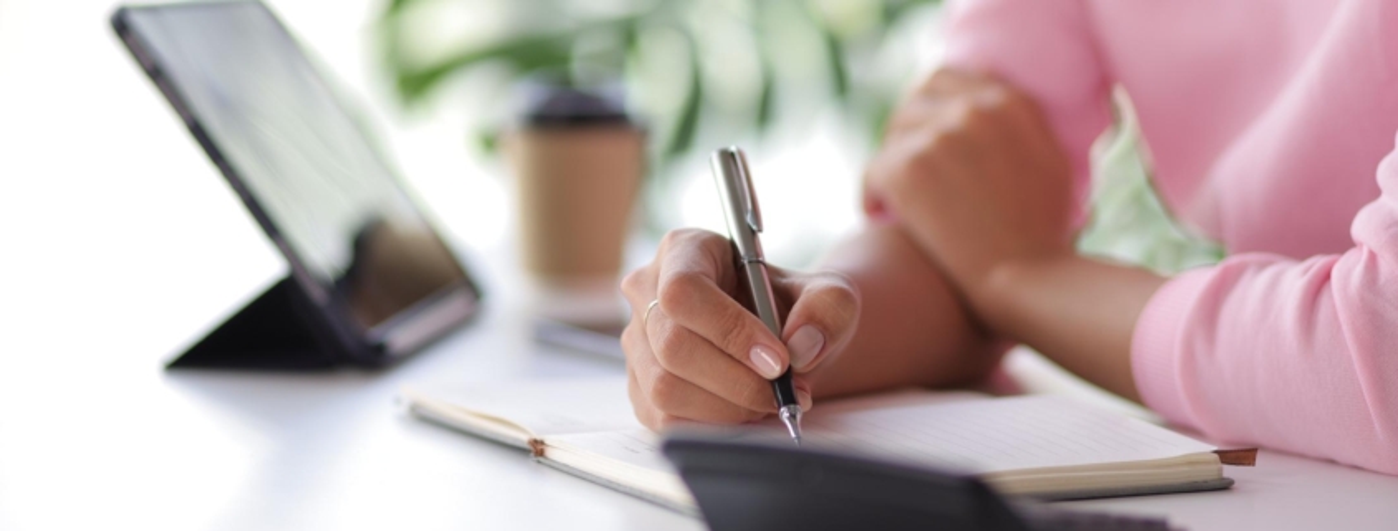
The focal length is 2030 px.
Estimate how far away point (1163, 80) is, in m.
1.146
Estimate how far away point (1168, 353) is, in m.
0.914
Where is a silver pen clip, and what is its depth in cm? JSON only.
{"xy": [748, 192], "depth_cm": 91.4}
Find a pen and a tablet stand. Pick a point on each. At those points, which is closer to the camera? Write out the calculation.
Pen: pixel (753, 263), depth ≈ 87.6 cm
Tablet stand: pixel (265, 338), depth ≈ 108.9 cm
Depths: 87.6 < 108.9
Closer to the camera: pen
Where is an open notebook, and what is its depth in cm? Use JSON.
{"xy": [859, 425], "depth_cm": 86.8}
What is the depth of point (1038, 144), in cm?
111.6
